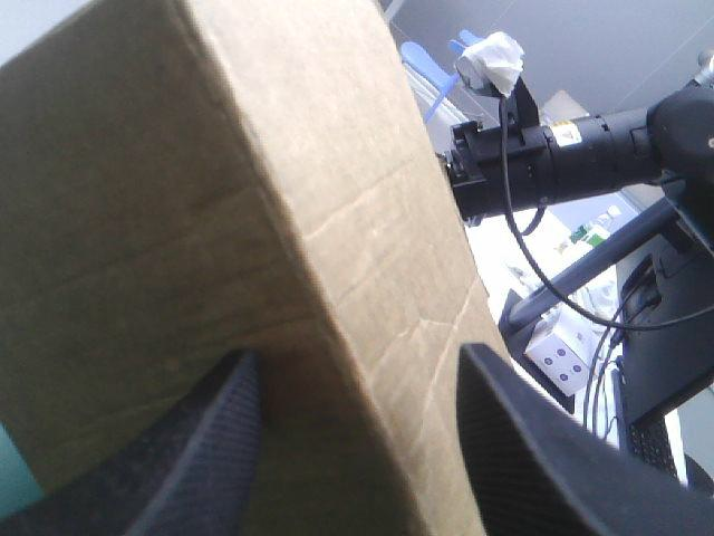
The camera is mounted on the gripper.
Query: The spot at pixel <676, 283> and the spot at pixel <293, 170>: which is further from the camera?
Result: The spot at pixel <676, 283>
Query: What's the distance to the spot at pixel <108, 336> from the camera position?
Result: 12.5 cm
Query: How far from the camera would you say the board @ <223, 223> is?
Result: 10.7 cm
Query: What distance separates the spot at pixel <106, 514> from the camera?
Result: 6.3 cm
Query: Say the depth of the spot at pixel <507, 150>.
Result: 47.3 cm
